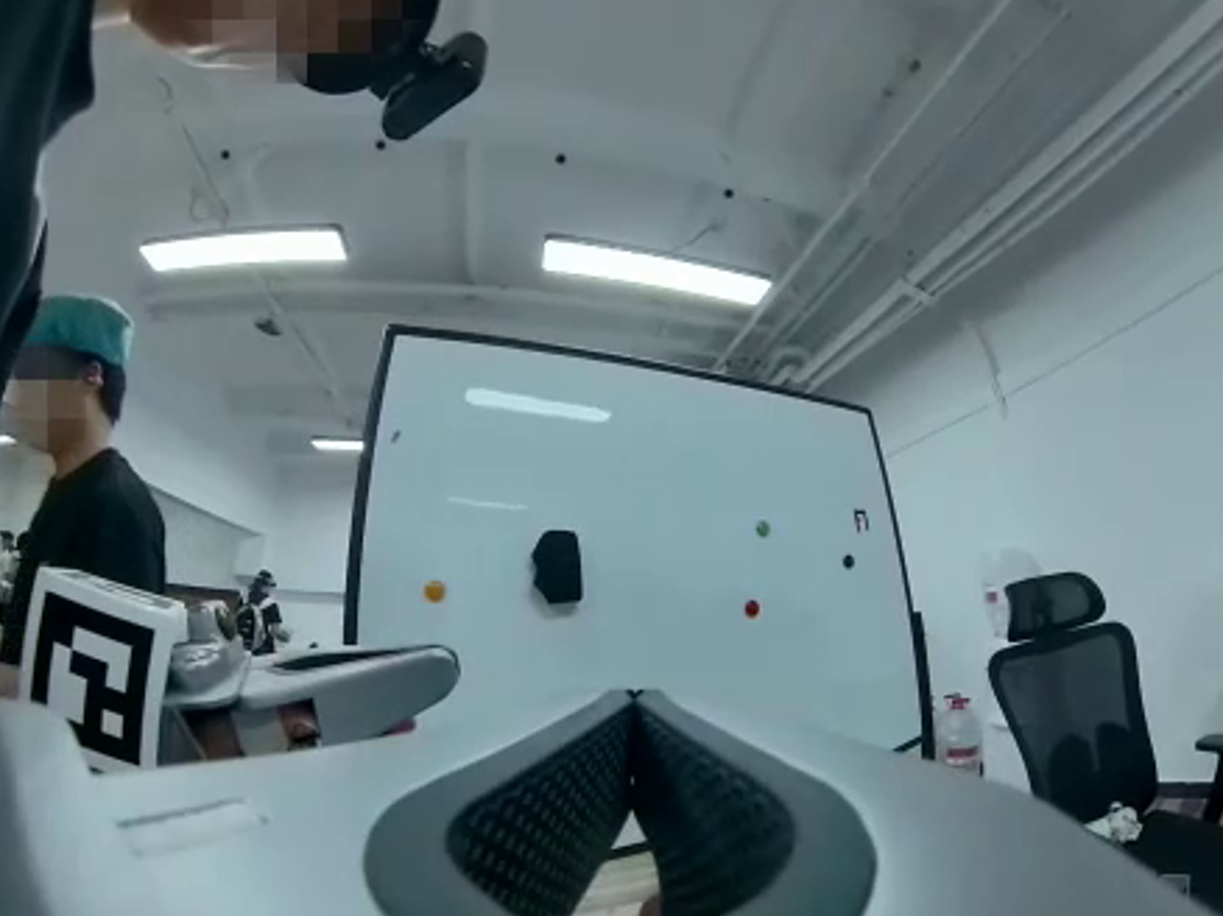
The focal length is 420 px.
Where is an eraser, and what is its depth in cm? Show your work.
Position in the image: (554, 565)
Edges: (557, 529), (557, 607)
Apparent size = 607 − 529 = 78 px
Actual size ≈ 12.1 cm
Depth = focal length × actual size / apparent size = 420 × 12.1 / 78 = 65.2 cm
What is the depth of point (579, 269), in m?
2.013
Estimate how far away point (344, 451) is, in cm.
487.6
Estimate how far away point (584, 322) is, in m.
3.394
